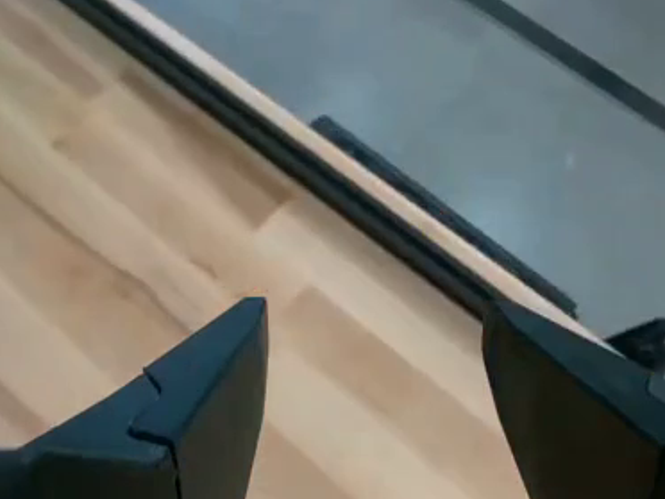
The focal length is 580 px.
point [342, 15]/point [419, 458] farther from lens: point [342, 15]
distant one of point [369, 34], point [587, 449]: point [369, 34]
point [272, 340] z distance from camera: 38.5 centimeters
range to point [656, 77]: 156.6 centimeters
